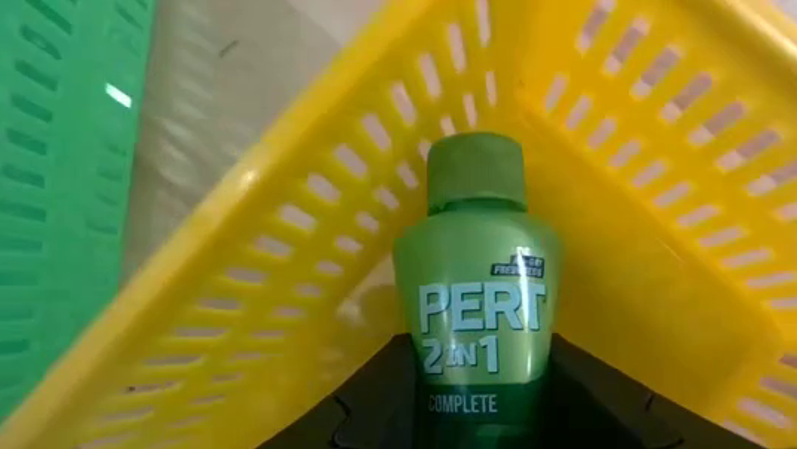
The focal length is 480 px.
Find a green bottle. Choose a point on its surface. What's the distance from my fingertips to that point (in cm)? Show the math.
Where the fingertips would meet: pixel (482, 351), depth ≈ 10.9 cm
Green bottle: pixel (478, 254), depth ≈ 8.4 cm
Forward = object depth − fingertip depth = 8.4 − 10.9 = -2.5 cm
Right of the fingertips ≈ -0.3 cm
Down from the fingertips ≈ -2.1 cm
Straight-line distance = √(forward² + right² + down²) = √((-2.5)² + (-0.3)² + (-2.1)²) = 3.3 cm
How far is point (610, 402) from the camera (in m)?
0.071
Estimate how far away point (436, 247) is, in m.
0.086
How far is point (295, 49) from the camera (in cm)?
13.3
